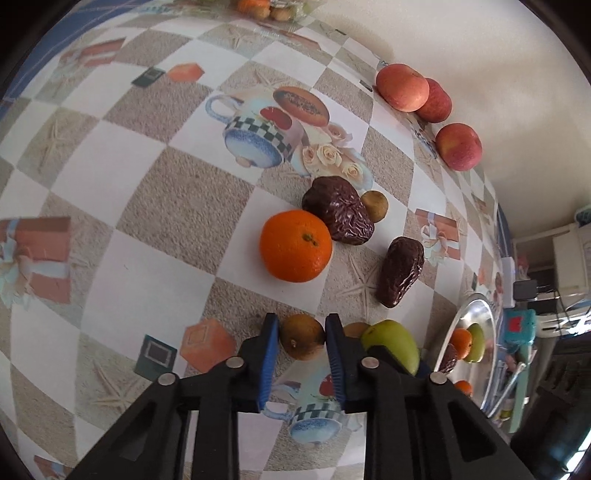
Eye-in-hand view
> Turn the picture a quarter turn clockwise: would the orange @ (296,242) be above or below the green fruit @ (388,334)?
Above.
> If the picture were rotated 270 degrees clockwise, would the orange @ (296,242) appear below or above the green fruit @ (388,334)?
Below.
